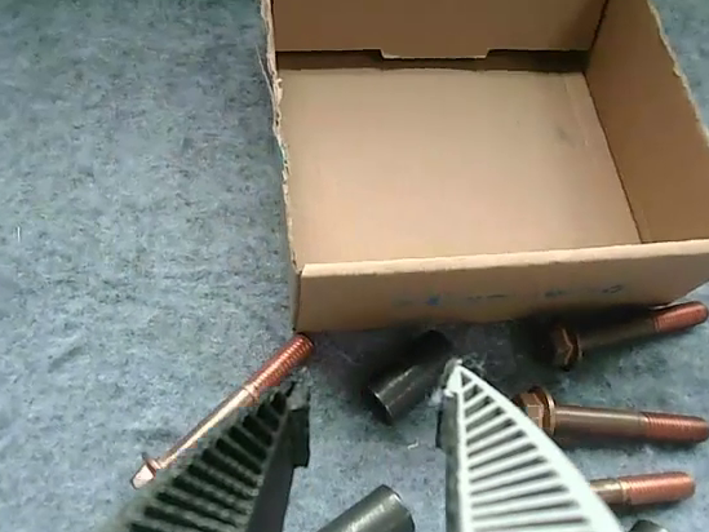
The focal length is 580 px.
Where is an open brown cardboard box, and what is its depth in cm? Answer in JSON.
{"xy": [497, 283], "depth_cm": 19.1}
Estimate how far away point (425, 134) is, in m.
0.257
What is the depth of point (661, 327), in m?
0.226
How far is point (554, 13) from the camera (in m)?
0.262
